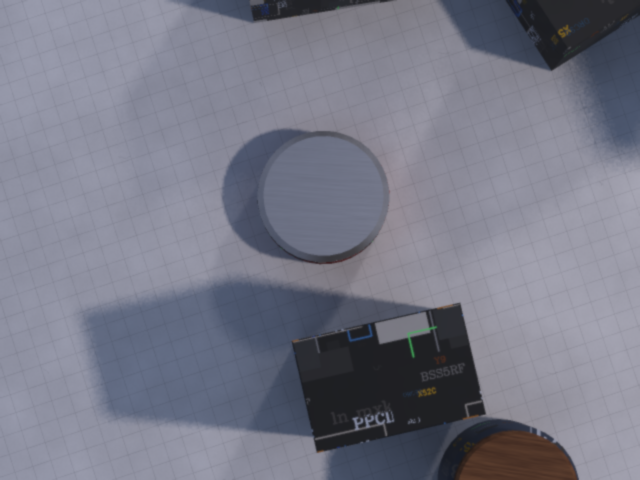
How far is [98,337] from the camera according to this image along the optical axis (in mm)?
1125

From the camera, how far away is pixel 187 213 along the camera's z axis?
1130 mm

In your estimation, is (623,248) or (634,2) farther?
(623,248)

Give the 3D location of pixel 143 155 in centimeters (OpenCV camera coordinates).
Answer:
(-11.7, -5.6, 113.3)

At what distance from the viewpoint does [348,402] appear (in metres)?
0.95

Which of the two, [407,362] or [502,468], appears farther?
[502,468]

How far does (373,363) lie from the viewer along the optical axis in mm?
955

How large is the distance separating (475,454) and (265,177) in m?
0.23

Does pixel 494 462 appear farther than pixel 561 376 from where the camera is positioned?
No

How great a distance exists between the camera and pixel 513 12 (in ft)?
3.73

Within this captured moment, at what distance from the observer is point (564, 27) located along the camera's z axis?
1060mm

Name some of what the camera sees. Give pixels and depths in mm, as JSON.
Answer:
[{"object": "box", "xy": [388, 377], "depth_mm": 954}]

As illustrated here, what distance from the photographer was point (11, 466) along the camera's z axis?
1.12m

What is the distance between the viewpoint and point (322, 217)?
1095mm

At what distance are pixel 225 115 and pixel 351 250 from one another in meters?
0.13

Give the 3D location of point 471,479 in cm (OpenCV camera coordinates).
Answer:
(9.0, 14.3, 101.8)

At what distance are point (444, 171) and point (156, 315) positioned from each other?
0.698 ft

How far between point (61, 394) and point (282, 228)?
0.604 feet
